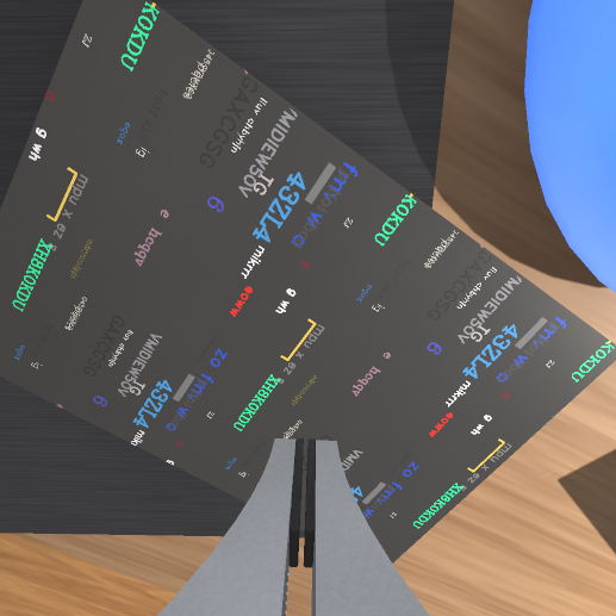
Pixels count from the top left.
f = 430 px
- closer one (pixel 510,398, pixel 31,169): Pixel 31,169
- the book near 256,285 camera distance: 0.14m
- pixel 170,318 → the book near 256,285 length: 0.03m
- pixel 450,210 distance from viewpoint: 0.14m
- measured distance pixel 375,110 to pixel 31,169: 0.10m
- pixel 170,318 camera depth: 0.14m
